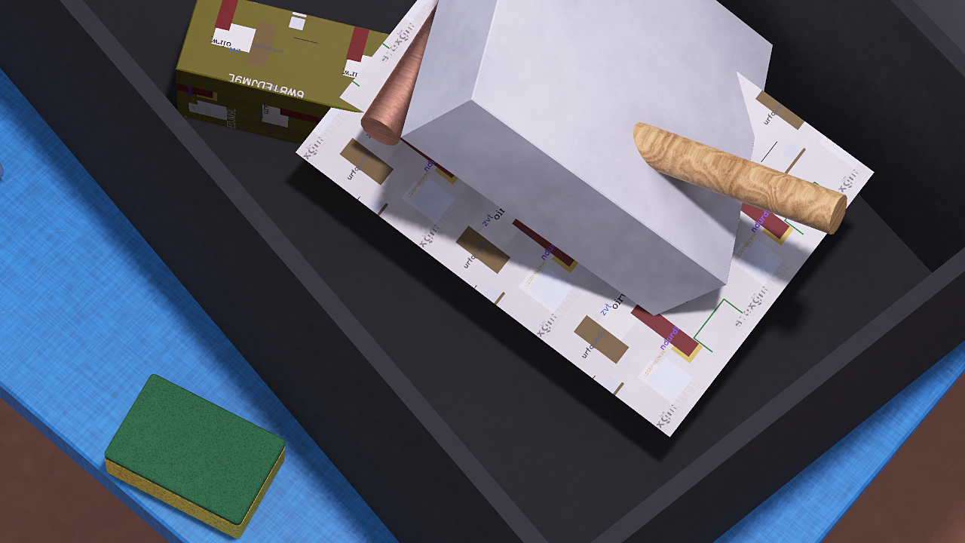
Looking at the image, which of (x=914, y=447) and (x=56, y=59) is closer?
(x=56, y=59)

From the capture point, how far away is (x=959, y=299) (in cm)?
172.0

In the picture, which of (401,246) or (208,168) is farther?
(401,246)

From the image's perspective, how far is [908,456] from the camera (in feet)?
8.848

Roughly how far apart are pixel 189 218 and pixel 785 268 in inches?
14.60

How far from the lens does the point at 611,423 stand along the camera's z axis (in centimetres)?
182.7

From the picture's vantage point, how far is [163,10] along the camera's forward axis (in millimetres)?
1916

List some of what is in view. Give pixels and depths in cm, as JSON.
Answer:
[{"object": "sponge", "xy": [195, 455], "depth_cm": 176.4}]

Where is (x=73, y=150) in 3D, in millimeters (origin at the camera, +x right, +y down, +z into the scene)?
(-265, -78, 1865)

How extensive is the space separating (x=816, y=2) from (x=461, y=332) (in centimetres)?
30.7

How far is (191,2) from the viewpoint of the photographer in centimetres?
192.0

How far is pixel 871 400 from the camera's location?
1793 millimetres

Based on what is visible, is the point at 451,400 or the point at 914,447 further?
the point at 914,447

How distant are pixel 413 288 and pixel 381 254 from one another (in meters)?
0.031

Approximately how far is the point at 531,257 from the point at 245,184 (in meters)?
0.204

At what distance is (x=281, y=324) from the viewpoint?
170.3 cm

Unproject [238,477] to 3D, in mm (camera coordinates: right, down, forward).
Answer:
(-149, 126, 1761)

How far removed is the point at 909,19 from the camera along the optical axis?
1.709m
